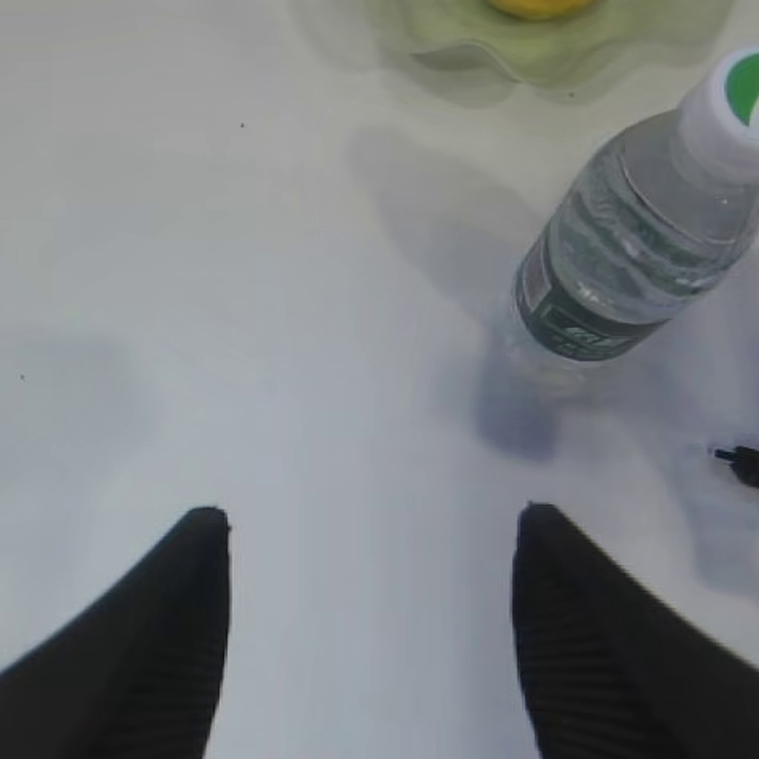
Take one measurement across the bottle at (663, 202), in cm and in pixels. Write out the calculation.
Actual size ≈ 5.6 cm
Edge pixels: (615, 137), (720, 279)
Apparent size = √((720 − 615)² + (279 − 137)²) = 177 px
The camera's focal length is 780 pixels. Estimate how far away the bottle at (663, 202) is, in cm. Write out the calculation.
Distance from the camera = focal length × actual size ÷ apparent size = 780 × 5.6 ÷ 177 = 24.7 cm
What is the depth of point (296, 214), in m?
0.367
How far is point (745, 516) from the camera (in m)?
0.340
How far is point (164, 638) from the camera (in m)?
0.086
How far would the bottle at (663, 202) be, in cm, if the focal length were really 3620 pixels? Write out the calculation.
Distance from the camera = focal length × actual size ÷ apparent size = 3620 × 5.6 ÷ 177 = 114.5 cm
